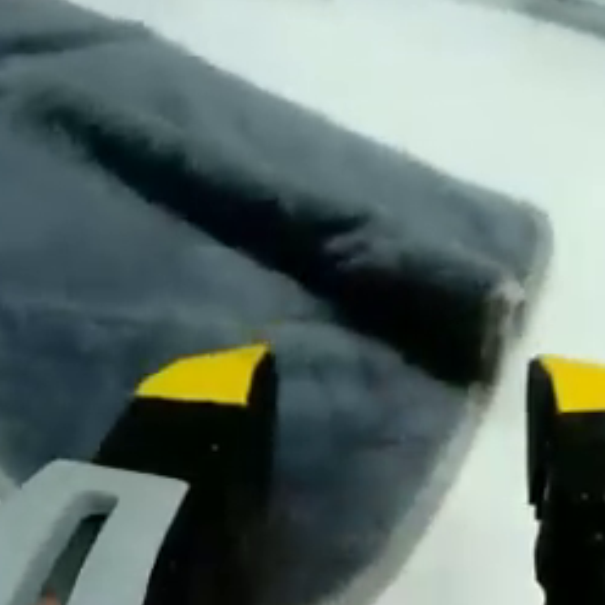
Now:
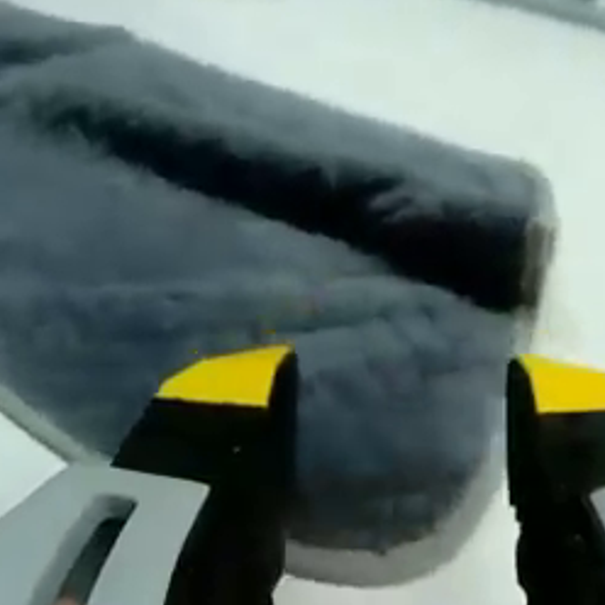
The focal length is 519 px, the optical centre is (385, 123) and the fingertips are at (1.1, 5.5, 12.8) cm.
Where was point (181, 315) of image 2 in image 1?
[100, 340]
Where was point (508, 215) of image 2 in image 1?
[471, 279]
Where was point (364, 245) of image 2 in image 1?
[316, 287]
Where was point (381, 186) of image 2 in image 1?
[341, 227]
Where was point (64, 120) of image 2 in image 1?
[51, 118]
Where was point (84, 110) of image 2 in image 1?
[70, 110]
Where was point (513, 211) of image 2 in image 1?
[478, 274]
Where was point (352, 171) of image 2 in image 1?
[312, 207]
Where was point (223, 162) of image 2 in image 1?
[187, 181]
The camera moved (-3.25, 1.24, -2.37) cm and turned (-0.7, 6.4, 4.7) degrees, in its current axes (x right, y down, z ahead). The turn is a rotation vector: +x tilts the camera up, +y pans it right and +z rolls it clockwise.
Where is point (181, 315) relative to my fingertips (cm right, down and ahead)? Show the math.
Match in image 1: (100, 340)
Lens distortion: too large to triangulate
Depth ≈ 15.7 cm
Right of the camera ≈ -6.9 cm
Down from the camera ≈ 6.5 cm
Offset = (right, down, depth) - fingertips = (-6.9, 6.5, 15.7) - (1.1, 5.5, 12.8) = (-8.0, 1.0, 2.9) cm
Would the fingertips close on that exact spot? no
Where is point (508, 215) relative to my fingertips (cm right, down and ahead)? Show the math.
Match in image 1: (471, 279)
Lens distortion: small
Without the rotation = (471, 279) rotated by (0.7, -6.4, -4.7) degrees = (424, 265)
Disparity in x = 424 - 508 = -84 px
Pixels from centre = 424 - 385 = 39 px
Depth = (focal length * move right - pixels from centre * move ahead) / disparity = (519 * (-3.25) - 39 * (-2.37)) / (-84) = (-1686.75 - (-92.43)) / (-84) = -1594.32 / (-84) = 19.0 cm
Right of the camera ≈ 4.7 cm
Down from the camera ≈ 3.5 cm
Offset = (right, down, depth) - fingertips = (4.7, 3.5, 19.0) - (1.1, 5.5, 12.8) = (3.6, -2.0, 6.2) cm
Would the fingertips close on that exact spot? no
